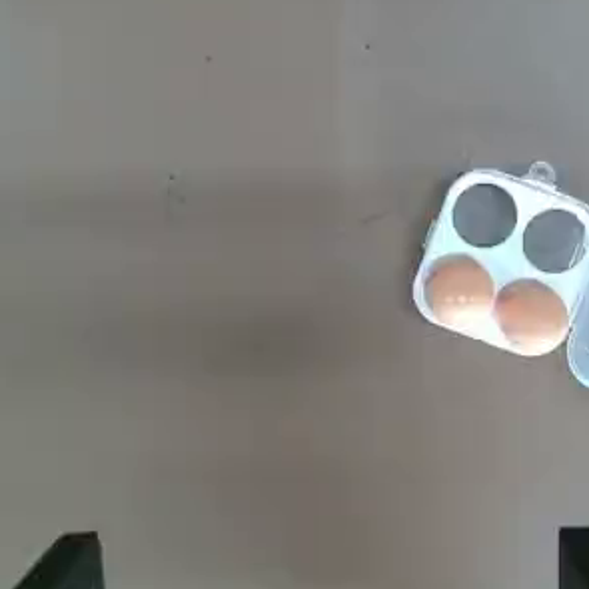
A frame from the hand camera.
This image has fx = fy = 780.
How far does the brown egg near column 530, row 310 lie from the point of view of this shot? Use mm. About 455 millimetres.
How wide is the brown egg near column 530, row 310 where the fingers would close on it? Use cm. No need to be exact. It's about 4 centimetres across.
